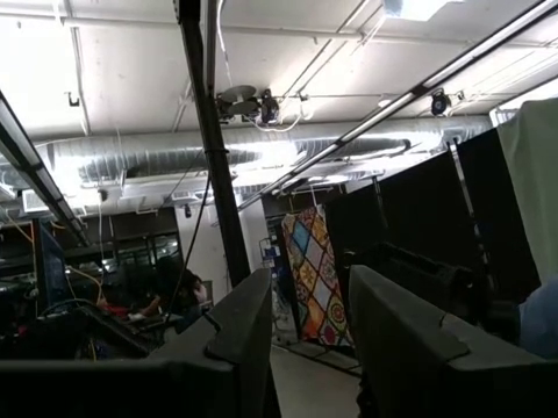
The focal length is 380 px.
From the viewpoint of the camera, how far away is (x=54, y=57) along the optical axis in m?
2.878

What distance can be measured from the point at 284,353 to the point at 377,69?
351.4 centimetres

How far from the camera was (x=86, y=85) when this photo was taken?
330.7cm

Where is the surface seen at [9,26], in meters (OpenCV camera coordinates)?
(-1.813, -1.233, 2.487)

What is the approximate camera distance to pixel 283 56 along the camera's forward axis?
359.0 centimetres

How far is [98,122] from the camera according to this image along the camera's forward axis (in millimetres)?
3931

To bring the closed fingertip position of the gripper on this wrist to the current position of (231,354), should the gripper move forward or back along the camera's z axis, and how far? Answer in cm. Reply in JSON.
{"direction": "back", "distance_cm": 5.0}

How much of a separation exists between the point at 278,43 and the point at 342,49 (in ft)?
2.255

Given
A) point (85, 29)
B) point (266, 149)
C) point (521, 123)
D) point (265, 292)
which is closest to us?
point (265, 292)

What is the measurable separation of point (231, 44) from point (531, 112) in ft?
7.705

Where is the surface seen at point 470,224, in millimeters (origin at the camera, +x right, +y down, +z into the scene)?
(1272, 105, 2515)

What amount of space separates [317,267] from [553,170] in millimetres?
2494

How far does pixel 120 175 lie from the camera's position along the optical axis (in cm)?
448.4

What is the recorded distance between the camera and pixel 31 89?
315.8 centimetres

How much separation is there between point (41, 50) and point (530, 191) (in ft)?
11.246

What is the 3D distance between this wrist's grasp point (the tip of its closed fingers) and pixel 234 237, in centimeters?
64.0

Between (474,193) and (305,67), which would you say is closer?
(474,193)

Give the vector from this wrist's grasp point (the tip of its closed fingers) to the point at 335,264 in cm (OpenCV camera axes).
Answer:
(55.7, 53.7, 369.3)

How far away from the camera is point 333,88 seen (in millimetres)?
4330

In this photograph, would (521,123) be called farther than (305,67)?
No

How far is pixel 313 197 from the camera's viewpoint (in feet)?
19.505

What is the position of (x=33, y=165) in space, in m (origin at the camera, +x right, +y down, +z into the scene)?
(-1.927, -0.341, 2.893)

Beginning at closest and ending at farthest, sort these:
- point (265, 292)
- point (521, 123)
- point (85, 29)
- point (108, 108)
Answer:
point (265, 292)
point (521, 123)
point (85, 29)
point (108, 108)

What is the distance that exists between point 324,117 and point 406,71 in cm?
112.3

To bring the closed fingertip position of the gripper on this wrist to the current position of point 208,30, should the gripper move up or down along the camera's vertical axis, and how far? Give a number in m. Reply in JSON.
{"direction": "up", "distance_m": 0.367}

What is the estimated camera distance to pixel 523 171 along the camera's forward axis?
6.848 ft

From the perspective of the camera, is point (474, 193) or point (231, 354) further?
point (474, 193)
